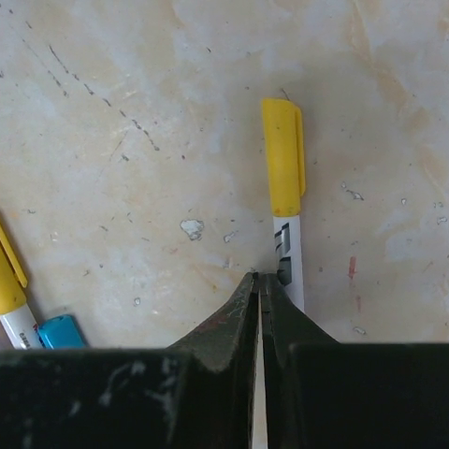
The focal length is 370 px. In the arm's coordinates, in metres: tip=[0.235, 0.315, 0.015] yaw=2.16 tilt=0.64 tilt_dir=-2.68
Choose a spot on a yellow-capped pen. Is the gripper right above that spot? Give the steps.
Yellow-capped pen: at (282, 116)
Where the gripper would land: (260, 274)
Gap right in the picture ≈ 0.006 m
Gap up in the picture ≈ 0.062 m
Picture right, in the arm's axes = (cos(yaw), sin(yaw)) = (cos(2.16), sin(2.16)) = (-0.556, 0.831)
Picture up, in the arm's axes = (-sin(yaw), cos(yaw)) = (-0.831, -0.556)
Move = gap right × picture right + gap up × picture up = 0.006 × (-0.556, 0.831) + 0.062 × (-0.831, -0.556) = (-0.055, -0.029) m
Target = tip + move = (0.235, 0.315) + (-0.055, -0.029) = (0.180, 0.286) m
Length of the move = √((-0.055)² + (-0.029)²) = 0.062 m
Lined up (within 0.02 m)? 0.062 ≥ 0.02, so no
